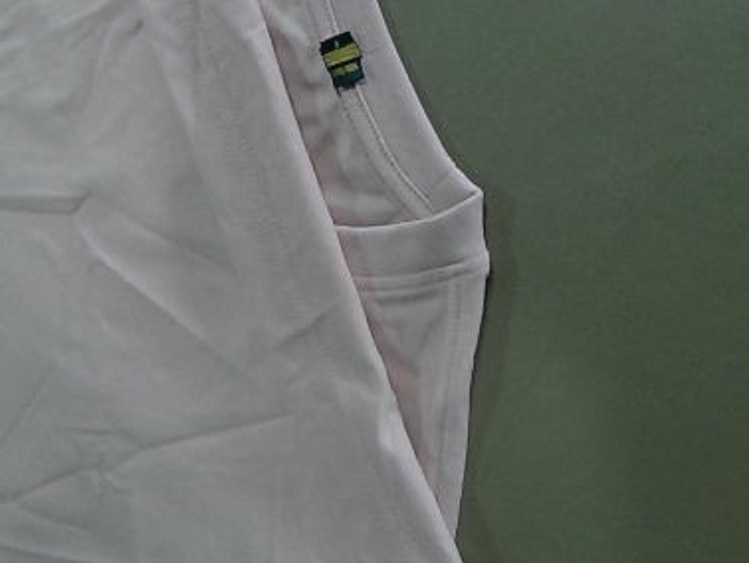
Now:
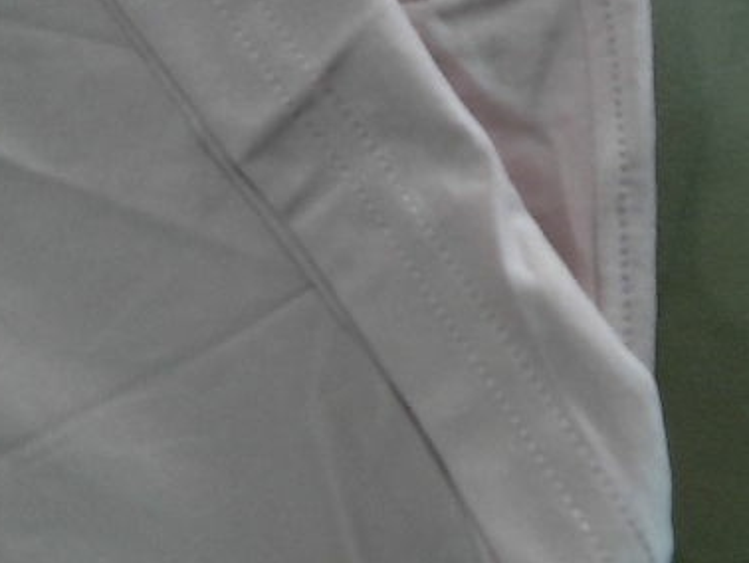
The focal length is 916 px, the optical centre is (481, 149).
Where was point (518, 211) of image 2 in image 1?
[394, 411]
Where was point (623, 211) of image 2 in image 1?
[443, 427]
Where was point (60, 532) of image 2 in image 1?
[159, 497]
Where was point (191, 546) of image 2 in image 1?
[212, 523]
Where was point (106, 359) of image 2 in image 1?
[194, 423]
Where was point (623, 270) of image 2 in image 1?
[436, 457]
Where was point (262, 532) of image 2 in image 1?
[243, 528]
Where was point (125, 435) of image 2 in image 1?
[195, 461]
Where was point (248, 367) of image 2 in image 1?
[253, 448]
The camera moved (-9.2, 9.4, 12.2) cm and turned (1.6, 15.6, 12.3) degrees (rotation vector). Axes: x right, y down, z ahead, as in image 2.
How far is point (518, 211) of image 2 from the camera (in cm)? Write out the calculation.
Same point in image 1: (394, 411)
Lens distortion: small
Corrected for the turn = (394, 411) rotated by (-1.6, -15.6, -12.3) degrees = (196, 496)
Parallax in x = 196 - 518 = -322 px
Pixels from centre = 196 - 481 = -285 px
Depth = (focal length * move right - pixels from centre * move ahead) / parallax = (916 * (-9.2) - (-285) * 12.2) / (-322) = (-8427.2 - (-3477)) / (-322) = -4950.2 / (-322) = 15.4 cm
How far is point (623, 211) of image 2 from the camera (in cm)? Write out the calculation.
Same point in image 1: (443, 427)
Lens distortion: small
Corrected for the turn = (443, 427) rotated by (-1.6, -15.6, -12.3) degrees = (252, 497)
Parallax in x = 252 - 623 = -371 px
Pixels from centre = 252 - 481 = -229 px
Depth = (focal length * move right - pixels from centre * move ahead) / parallax = (916 * (-9.2) - (-229) * 12.2) / (-371) = (-8427.2 - (-2793.8)) / (-371) = -5633.4 / (-371) = 15.2 cm
